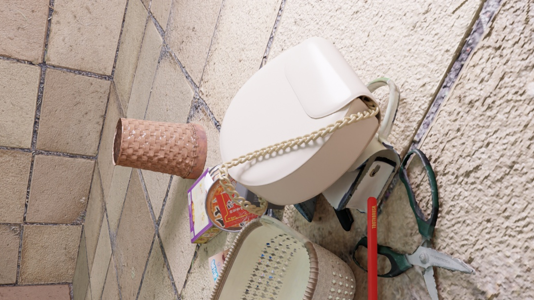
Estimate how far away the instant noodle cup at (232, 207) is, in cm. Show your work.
Edges: (208, 173), (261, 215)
Actual size ≈ 13.5 cm
Apparent size = √((261 - 208)² + (215 - 173)²) = 68 px
Focal length ≈ 450 px
Distance from the camera = focal length · actual size / apparent size = 450 · 13.5 / 68 = 89.3 cm
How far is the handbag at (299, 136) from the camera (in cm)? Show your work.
Edges: (221, 184), (358, 77)
Actual size ≈ 23.0 cm
Apparent size = √((358 - 221)² + (184 - 77)²) = 174 px
Distance from the camera = focal length · actual size / apparent size = 450 · 23.0 / 174 = 59.5 cm
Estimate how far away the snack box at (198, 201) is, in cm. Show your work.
Edges: (201, 175), (206, 242)
Actual size ≈ 16.2 cm
Apparent size = √((206 - 201)² + (242 - 175)²) = 67 px
Distance from the camera = focal length · actual size / apparent size = 450 · 16.2 / 67 = 108.8 cm
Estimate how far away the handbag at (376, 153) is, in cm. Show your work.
Edges: (394, 82), (339, 211)
Actual size ≈ 19.2 cm
Apparent size = √((394 - 339)² + (211 - 82)²) = 140 px
Distance from the camera = focal length · actual size / apparent size = 450 · 19.2 / 140 = 61.7 cm
